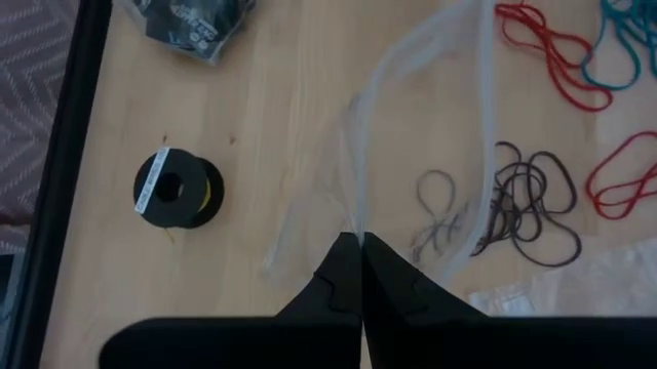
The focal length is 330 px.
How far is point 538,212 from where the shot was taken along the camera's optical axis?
263mm

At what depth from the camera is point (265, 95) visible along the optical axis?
12.37 inches

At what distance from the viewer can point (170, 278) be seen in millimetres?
302

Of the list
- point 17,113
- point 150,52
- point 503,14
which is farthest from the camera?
point 17,113

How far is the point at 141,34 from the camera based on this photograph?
34.5 centimetres

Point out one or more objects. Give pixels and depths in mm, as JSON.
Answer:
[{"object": "black round roll", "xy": [177, 188], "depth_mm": 287}]

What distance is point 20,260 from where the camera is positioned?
0.315 meters

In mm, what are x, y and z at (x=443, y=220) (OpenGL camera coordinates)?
(94, -28, -274)

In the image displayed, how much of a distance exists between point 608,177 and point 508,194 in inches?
3.02

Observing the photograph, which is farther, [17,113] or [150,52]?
[17,113]

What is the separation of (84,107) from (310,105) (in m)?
0.234

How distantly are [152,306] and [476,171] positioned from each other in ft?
1.018

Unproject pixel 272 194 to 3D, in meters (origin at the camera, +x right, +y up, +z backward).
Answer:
(-0.052, -0.006, -0.299)

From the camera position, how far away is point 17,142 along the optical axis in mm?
829

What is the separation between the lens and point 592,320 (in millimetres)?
36

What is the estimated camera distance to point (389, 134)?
0.289 meters

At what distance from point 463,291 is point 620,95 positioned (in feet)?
0.672

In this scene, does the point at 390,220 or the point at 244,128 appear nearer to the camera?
the point at 390,220
